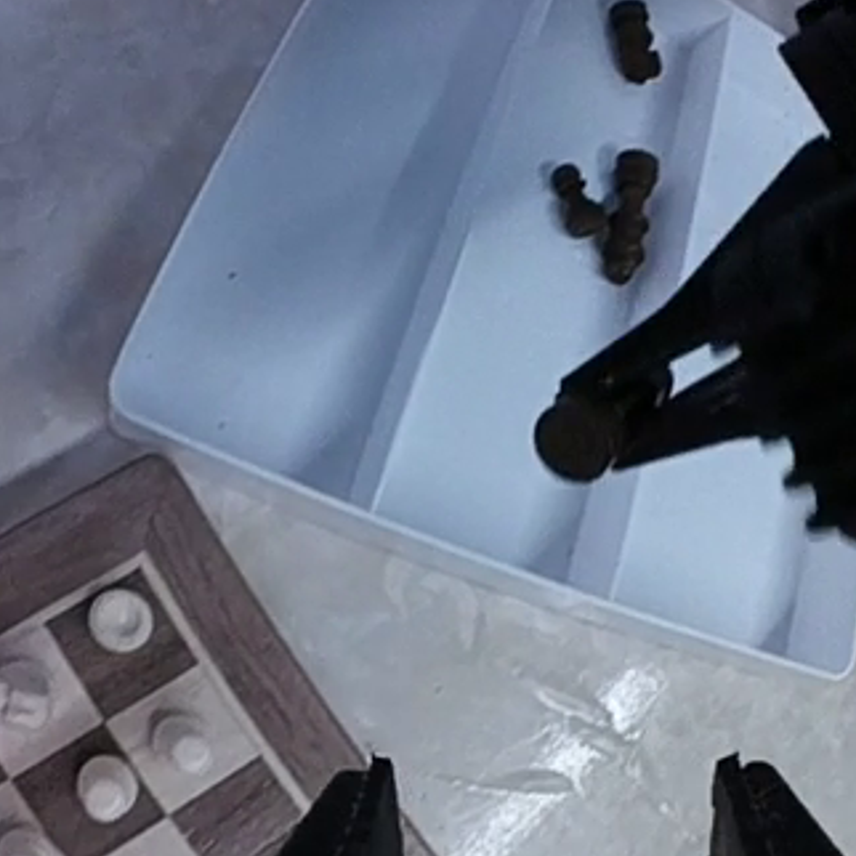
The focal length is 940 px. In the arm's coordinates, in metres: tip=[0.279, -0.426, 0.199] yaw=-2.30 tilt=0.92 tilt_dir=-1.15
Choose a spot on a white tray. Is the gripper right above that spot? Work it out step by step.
White tray: pixel (370, 307)
Where the gripper would land: (265, 729)
Error right in the image ≈ 0.032 m
Error up in the image ≈ 0.135 m
Image right, in the arm's axes = (cos(yaw), sin(yaw)) = (cos(-2.30), sin(-2.30)) = (-0.666, -0.746)
Image up, in the arm's axes = (-sin(yaw), cos(yaw)) = (0.746, -0.666)
Move = error right × image right + error up × image up = 0.032 × (-0.666, -0.746) + 0.135 × (0.746, -0.666) = (0.079, -0.114) m
Goal = tip + move = (0.279, -0.426) + (0.079, -0.114) = (0.358, -0.540) m
Length of the move = √(0.079² + (-0.114)²) = 0.139 m
Lined up (within 0.02 m)? 0.139 ≥ 0.02, so no
